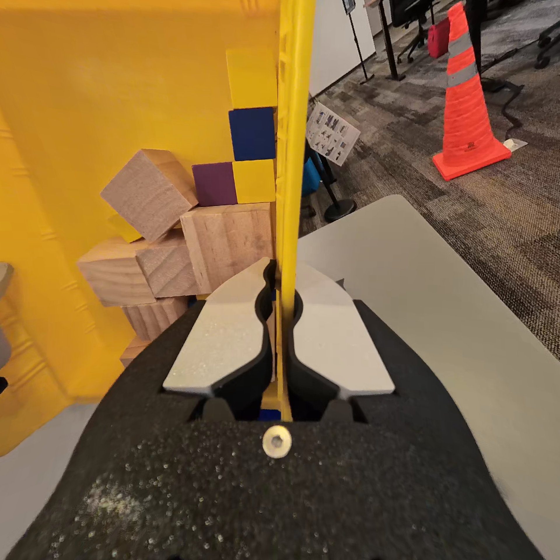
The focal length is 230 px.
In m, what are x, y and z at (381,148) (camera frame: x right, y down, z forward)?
(0.892, -1.161, 2.067)

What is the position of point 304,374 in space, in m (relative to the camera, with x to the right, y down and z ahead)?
(0.007, 0.028, 0.069)

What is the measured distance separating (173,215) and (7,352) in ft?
0.485

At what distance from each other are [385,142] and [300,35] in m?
2.529

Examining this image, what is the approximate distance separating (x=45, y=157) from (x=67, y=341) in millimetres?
144

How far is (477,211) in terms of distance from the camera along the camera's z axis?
1.123 metres

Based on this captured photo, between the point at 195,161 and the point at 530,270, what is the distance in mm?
1178

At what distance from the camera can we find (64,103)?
0.149 meters

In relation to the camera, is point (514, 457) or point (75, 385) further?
point (75, 385)

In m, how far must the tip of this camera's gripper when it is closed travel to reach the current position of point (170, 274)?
0.074

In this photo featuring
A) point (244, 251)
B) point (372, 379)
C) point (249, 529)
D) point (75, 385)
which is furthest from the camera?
point (75, 385)

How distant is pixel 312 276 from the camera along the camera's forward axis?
110 millimetres

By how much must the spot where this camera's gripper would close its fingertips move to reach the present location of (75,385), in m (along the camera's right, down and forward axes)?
(-0.176, 0.101, 0.060)

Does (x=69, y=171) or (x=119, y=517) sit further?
(x=69, y=171)

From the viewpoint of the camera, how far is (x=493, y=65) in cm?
194.0

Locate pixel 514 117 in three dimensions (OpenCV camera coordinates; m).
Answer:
(1.414, -0.977, 1.417)

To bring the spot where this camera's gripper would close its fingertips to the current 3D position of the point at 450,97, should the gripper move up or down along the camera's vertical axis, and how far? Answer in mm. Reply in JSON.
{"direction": "up", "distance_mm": 913}

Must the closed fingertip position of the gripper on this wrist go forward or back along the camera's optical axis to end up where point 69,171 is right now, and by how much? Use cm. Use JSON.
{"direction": "forward", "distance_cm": 2.2}

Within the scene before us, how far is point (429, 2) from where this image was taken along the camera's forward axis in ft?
9.695

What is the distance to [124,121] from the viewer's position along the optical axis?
151 millimetres

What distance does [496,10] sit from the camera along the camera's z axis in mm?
2823

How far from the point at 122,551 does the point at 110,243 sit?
175 mm

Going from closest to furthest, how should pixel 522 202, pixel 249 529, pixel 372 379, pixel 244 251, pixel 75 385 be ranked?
pixel 249 529, pixel 372 379, pixel 244 251, pixel 75 385, pixel 522 202

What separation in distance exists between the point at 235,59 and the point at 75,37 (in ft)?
0.320

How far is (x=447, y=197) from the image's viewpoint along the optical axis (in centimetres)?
128.3

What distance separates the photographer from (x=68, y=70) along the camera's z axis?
14.1 cm

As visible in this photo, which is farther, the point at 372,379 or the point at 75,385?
the point at 75,385
